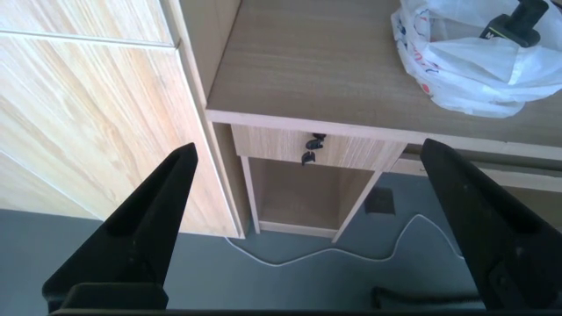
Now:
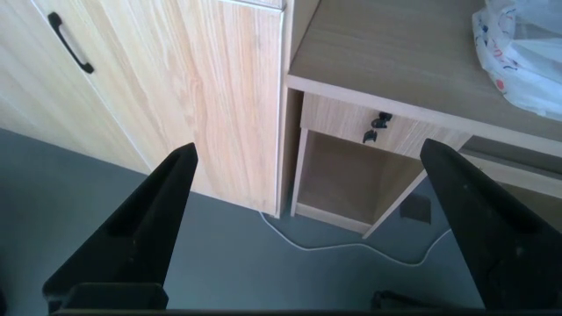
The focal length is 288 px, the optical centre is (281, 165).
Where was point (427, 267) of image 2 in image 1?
[398, 259]
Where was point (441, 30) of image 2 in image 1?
[363, 34]
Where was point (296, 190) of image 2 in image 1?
[254, 210]
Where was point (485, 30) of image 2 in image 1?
[403, 32]
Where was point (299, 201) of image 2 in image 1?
[260, 219]
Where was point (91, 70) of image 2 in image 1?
out of view
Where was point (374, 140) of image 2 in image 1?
[313, 159]
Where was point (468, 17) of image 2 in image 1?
[388, 18]
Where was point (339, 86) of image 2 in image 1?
[263, 114]
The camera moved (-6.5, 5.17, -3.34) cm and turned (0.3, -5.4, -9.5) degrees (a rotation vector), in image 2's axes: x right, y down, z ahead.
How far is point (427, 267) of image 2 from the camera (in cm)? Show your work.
Same point in image 1: (398, 259)
Lens distortion: small
Corrected for the turn = (398, 259) rotated by (-0.3, 5.4, 9.5) degrees = (413, 286)
Shift in y = 286 − 267 = 19 px
Pixels from centre = 286 − 165 = 121 px
Depth = (focal length × move down − pixels from centre × move ahead) / shift = (288 × 5.17 − 121 × (-3.34)) / 19 = (1488.96 − (-404.14)) / 19 = 1893.1 / 19 = 99.6 cm
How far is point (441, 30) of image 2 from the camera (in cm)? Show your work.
Same point in image 1: (363, 34)
Lens distortion: small
Corrected for the turn = (363, 34) rotated by (-0.3, 5.4, 9.5) degrees = (414, 49)
Shift in x = 414 − 441 = -27 px
Pixels from centre = 414 − 281 = 133 px
Depth = (focal length × move right − pixels from centre × move ahead) / shift = (288 × (-6.5) − 133 × (-3.34)) / (-27) = (-1872 − (-444.22)) / (-27) = -1427.78 / (-27) = 52.9 cm
